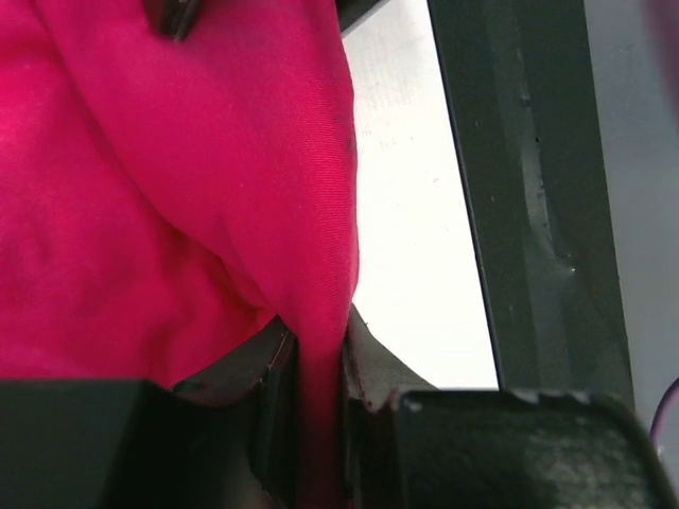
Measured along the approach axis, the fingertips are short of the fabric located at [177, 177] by 0.015 m.
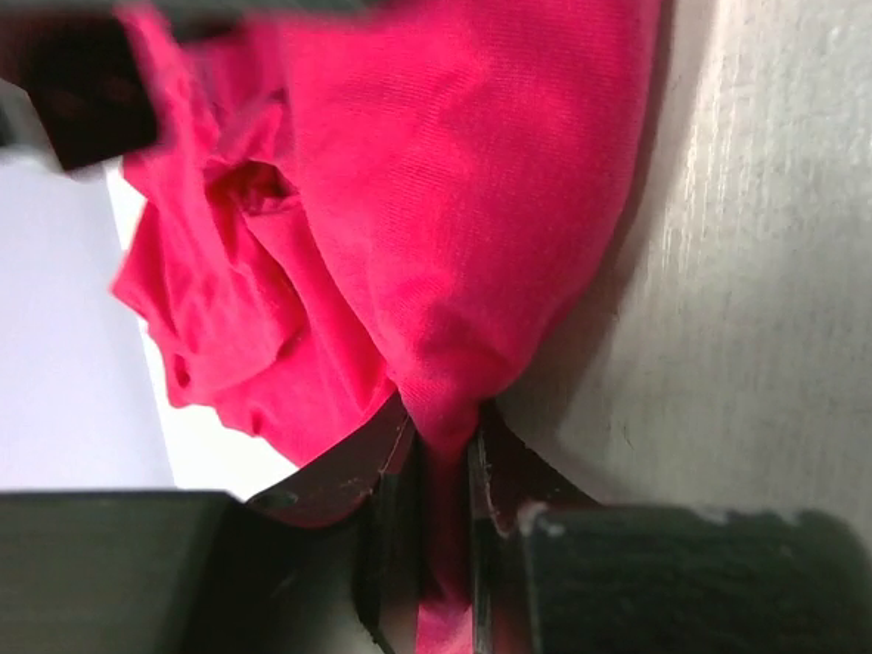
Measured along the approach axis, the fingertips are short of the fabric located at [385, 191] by 0.005 m.
